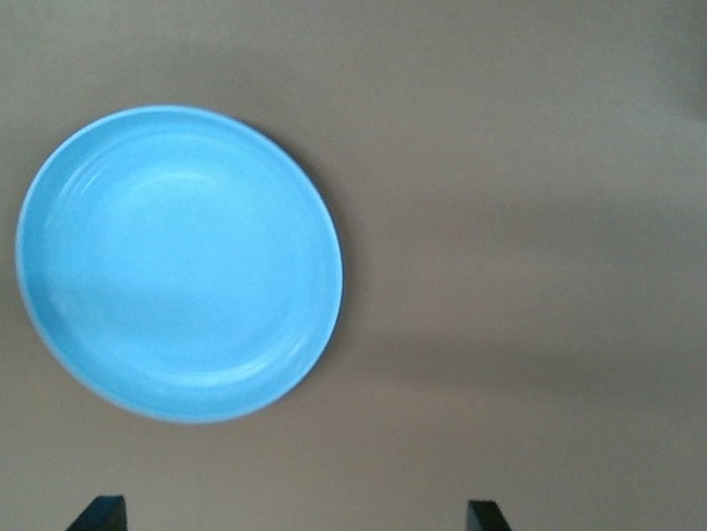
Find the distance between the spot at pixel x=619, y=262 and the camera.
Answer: approximately 37.1 cm
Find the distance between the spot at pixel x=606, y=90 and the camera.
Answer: approximately 34.5 cm
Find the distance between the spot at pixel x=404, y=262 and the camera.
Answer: approximately 37.1 cm
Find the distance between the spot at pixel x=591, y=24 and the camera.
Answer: approximately 33.7 cm
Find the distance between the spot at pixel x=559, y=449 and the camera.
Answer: approximately 40.5 cm
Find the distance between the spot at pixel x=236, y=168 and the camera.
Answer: approximately 35.0 cm
